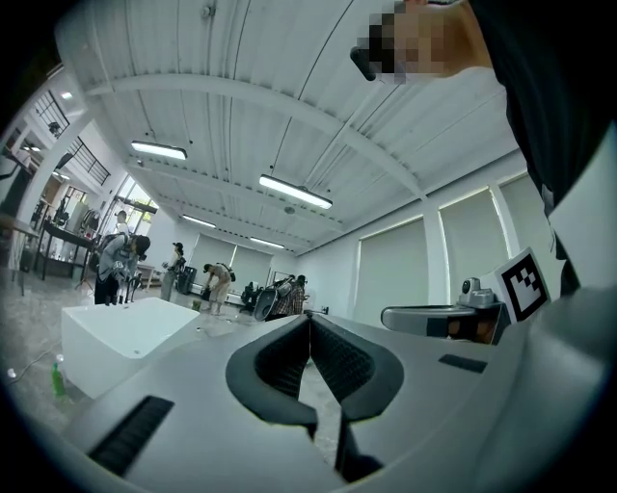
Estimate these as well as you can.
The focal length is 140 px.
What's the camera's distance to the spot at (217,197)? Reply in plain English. The spot at (217,197) appears at a camera distance of 323 centimeters.
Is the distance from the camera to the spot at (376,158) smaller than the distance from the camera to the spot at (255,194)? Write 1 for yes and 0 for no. 1
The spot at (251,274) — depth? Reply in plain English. The camera depth at the spot at (251,274) is 465 centimeters.
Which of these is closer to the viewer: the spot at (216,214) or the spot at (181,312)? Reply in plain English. Measured from the camera, the closer of the spot at (216,214) and the spot at (181,312) is the spot at (181,312).
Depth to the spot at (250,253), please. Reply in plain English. Measured from the camera, the spot at (250,253) is 463 centimeters away.
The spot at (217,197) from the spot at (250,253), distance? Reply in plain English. The Euclidean distance from the spot at (217,197) to the spot at (250,253) measures 206 centimeters.
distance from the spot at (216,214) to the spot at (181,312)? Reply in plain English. A straight line from the spot at (216,214) to the spot at (181,312) would be 346 centimeters long.
